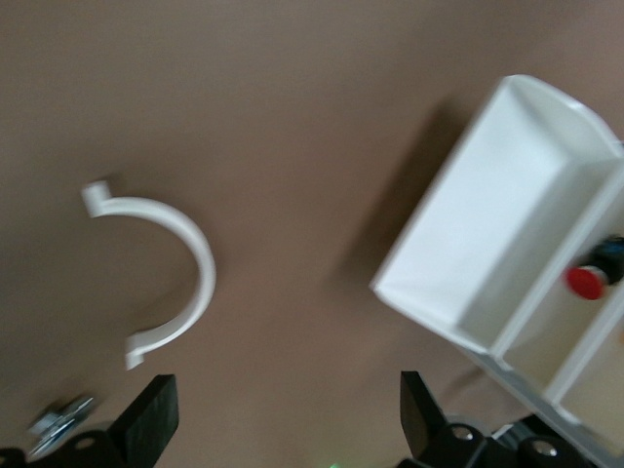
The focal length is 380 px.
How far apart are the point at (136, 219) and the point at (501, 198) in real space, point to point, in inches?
Approximately 15.3 in
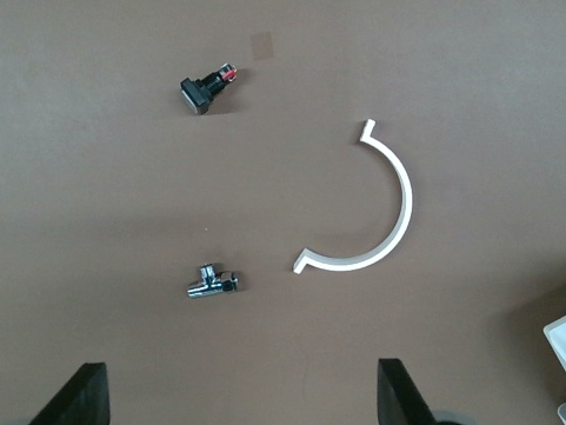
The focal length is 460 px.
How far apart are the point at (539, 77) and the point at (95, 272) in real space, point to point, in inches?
Approximately 22.4 in
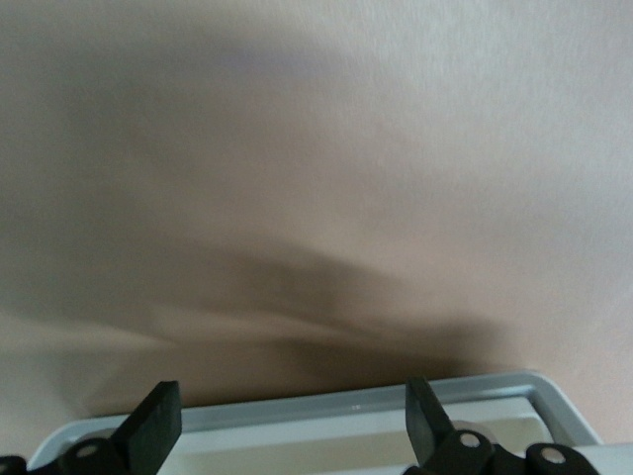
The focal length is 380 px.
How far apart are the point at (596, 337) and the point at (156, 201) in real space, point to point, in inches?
Approximately 9.5 in
